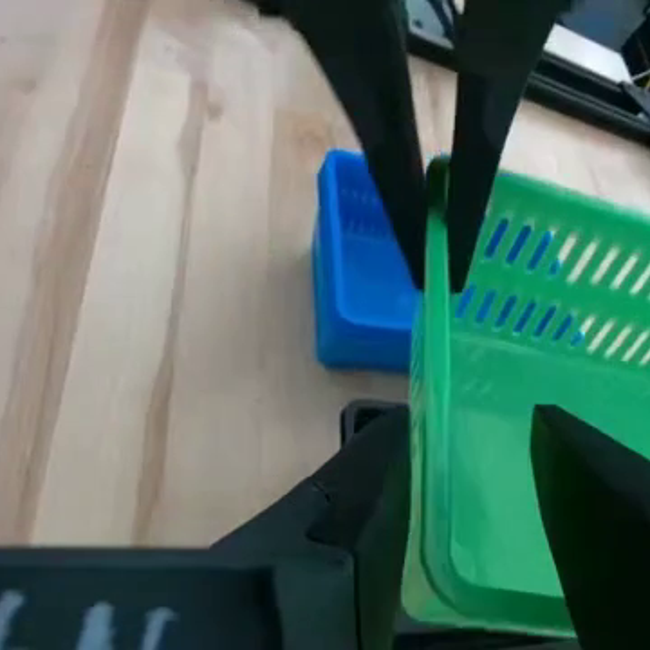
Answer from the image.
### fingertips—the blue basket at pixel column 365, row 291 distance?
Approximately 26 centimeters.

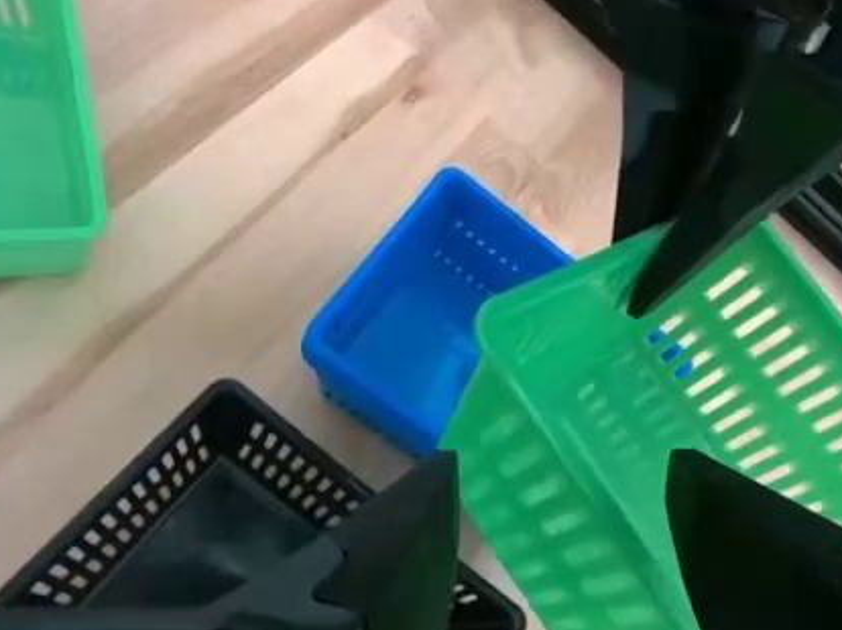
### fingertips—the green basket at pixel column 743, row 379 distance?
Approximately 12 centimeters.

